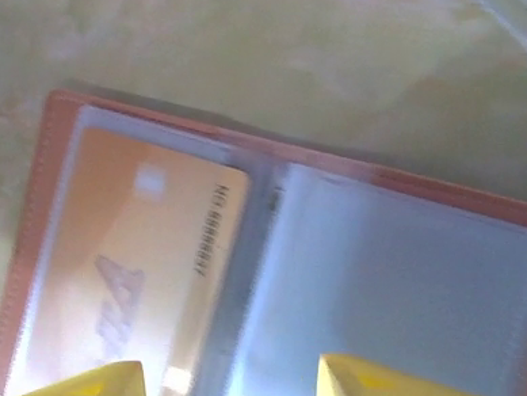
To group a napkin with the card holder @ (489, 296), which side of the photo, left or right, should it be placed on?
right
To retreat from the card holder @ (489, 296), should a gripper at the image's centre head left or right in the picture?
left
